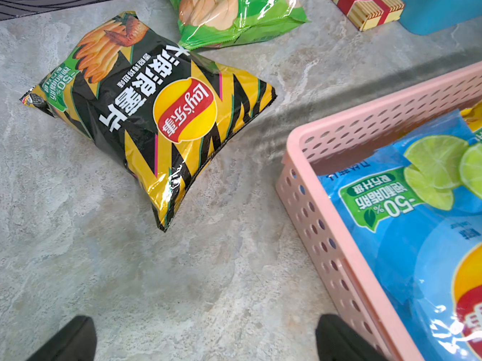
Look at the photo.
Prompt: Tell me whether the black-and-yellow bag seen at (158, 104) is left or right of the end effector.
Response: Left, I think.

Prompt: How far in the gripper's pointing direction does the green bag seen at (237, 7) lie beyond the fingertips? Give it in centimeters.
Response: Something like 27.1 centimeters.

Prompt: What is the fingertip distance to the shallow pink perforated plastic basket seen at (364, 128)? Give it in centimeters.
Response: approx 21.7 centimeters

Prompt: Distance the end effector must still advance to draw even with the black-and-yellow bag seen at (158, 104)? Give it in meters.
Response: That'd be 0.161 meters.

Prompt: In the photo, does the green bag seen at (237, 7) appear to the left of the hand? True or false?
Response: False

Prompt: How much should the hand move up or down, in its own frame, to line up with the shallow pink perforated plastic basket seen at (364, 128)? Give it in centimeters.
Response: Go 3.5 centimeters up.

